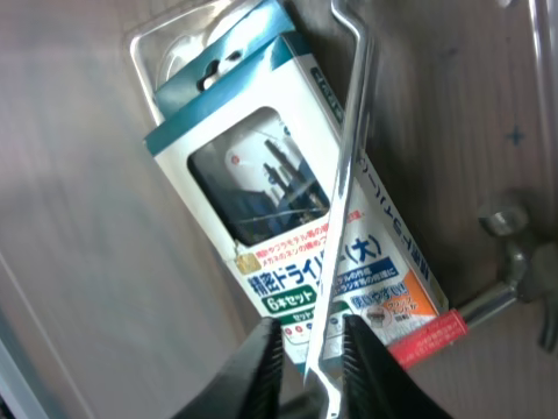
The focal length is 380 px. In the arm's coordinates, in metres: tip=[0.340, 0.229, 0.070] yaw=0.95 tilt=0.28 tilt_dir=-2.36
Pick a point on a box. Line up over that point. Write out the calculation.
Box: at (243, 149)
Where the gripper would land: (345, 248)
Error right in the picture ≈ -0.042 m
Error up in the picture ≈ 0.034 m
Picture right, in the arm's axes = (cos(yaw), sin(yaw)) = (cos(0.95), sin(0.95)) = (0.582, 0.813)
Picture up, in the arm's axes = (-sin(yaw), cos(yaw)) = (-0.813, 0.582)
Move = error right * picture right + error up * picture up = -0.042 * (0.582, 0.813) + 0.034 * (-0.813, 0.582) = (-0.052, -0.014) m
New position = tip + move = (0.340, 0.229) + (-0.052, -0.014) = (0.288, 0.215) m
Distance to move = sqrt((-0.052)^2 + (-0.014)^2) = 0.054 m
Lined up already (within 0.02 m)? 0.054 >= 0.02, so no
